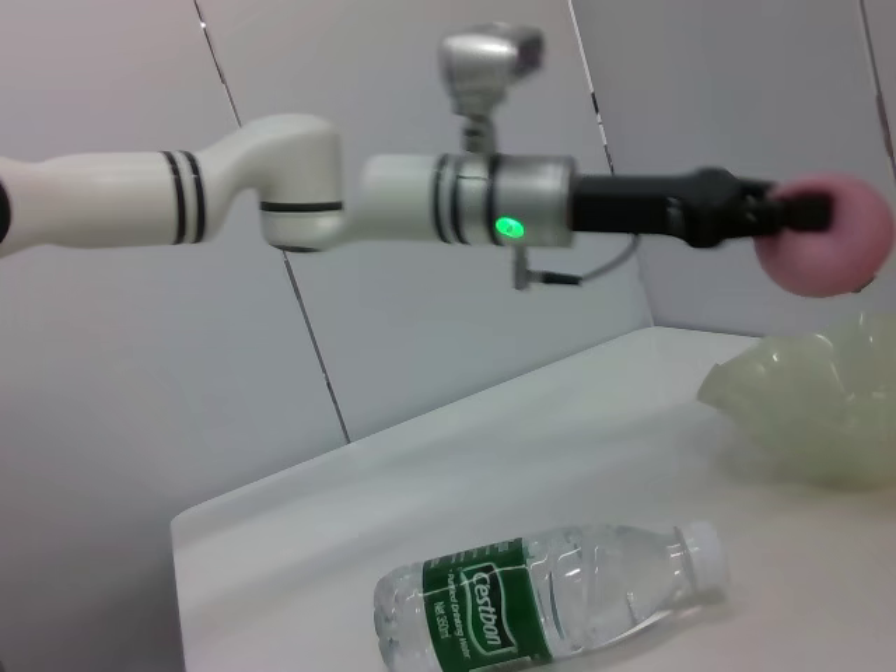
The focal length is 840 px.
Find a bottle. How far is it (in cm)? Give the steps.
Location: (549, 595)
Edges: (378, 635), (722, 557)
Apparent size = √((722 − 378)² + (635 − 557)²) = 353 px
Actual size ≈ 18.8 cm
Distance = focal length × actual size ÷ apparent size = 840 × 18.8 ÷ 353 = 44.7 cm
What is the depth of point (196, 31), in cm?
86.8
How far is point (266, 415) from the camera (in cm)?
94.9
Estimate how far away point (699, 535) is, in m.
0.456
